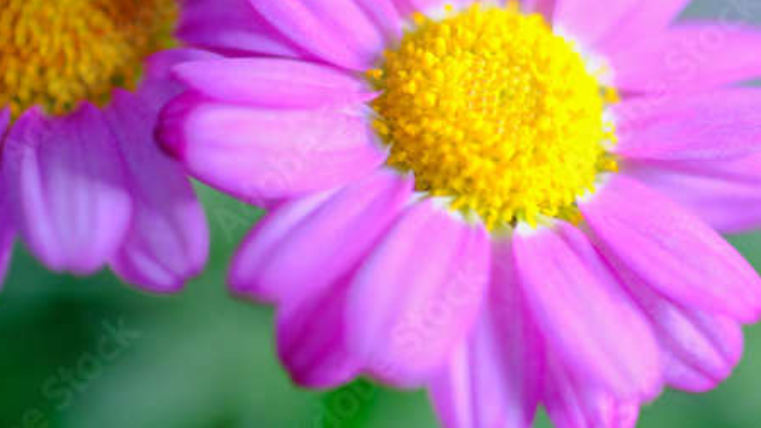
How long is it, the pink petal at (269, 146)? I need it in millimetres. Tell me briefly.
At full length, the pink petal at (269, 146) measures close to 12 millimetres.

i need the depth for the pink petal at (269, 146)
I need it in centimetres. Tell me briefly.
The z-distance from the camera to the pink petal at (269, 146) is 7.4 centimetres.

